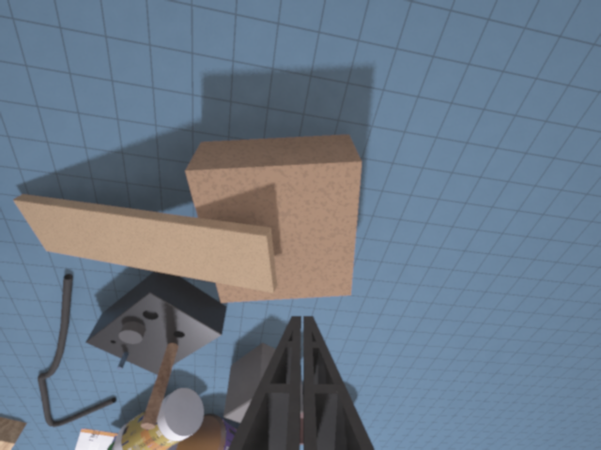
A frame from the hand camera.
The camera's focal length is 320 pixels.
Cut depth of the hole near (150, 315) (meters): 0.005
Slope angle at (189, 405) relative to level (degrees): 90
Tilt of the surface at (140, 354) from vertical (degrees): 90
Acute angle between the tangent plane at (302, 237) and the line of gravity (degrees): 90
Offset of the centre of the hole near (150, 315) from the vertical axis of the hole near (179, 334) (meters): 0.032
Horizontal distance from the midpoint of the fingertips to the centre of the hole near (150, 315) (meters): 0.162
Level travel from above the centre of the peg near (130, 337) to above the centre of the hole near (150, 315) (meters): 0.024
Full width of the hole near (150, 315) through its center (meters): 0.013
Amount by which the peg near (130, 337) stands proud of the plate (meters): 0.009
